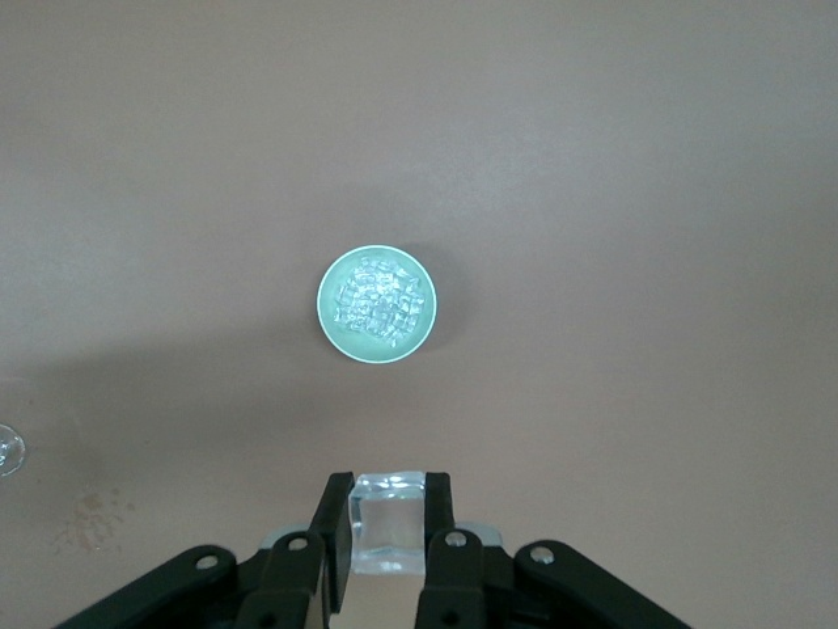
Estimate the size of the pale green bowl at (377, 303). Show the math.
Actual size ≈ 13.9 cm
Opposite edges: (316, 304), (437, 304)
Size in the image = 437 − 316 = 121 px
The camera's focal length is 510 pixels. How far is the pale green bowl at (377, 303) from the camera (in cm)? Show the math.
Depth = focal length × actual size / size in the image = 510 × 13.9 / 121 = 58.6 cm
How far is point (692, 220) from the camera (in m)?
0.612
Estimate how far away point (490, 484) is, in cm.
66.1
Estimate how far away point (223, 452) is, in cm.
64.9
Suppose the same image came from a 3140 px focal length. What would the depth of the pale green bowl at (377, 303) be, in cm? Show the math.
Depth = focal length × actual size / size in the image = 3140 × 13.9 / 121 = 360.7 cm
